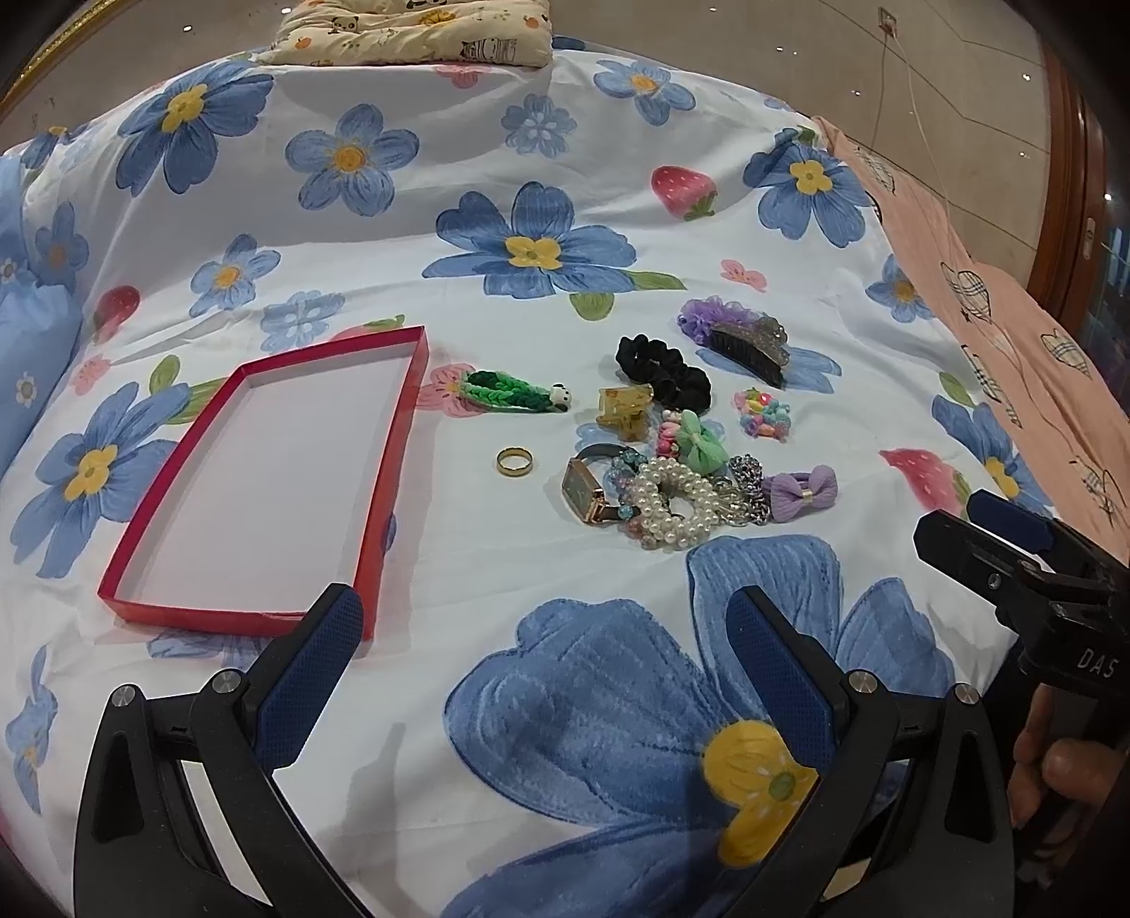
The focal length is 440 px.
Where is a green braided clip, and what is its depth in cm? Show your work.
Pixel: (513, 392)
Edges: (456, 388), (570, 397)
Span in pixels = √((570 - 456)² + (397 - 388)²) = 114 px
Real span ≈ 8.8 cm
Depth = focal length × real span / span in pixels = 440 × 8.8 / 114 = 34.0 cm
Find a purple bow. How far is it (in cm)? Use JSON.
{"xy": [802, 491], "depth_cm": 23.2}
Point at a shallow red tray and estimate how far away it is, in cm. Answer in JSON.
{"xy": [396, 452], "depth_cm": 26.6}
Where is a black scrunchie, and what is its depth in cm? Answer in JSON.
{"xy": [664, 371], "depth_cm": 33.0}
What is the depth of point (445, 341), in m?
0.396
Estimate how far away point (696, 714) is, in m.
0.148
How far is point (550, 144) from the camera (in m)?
0.518
